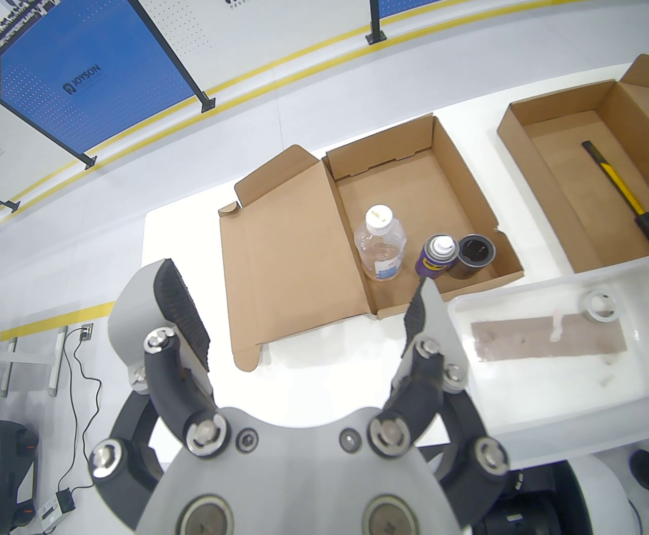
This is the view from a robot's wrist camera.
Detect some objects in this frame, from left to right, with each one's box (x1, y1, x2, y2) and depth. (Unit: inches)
open cardboard box: [219, 116, 523, 371], 17.6 in
clear plastic bottle: [354, 205, 407, 281], 11.8 in
purple spray can: [415, 234, 459, 279], 12.6 in

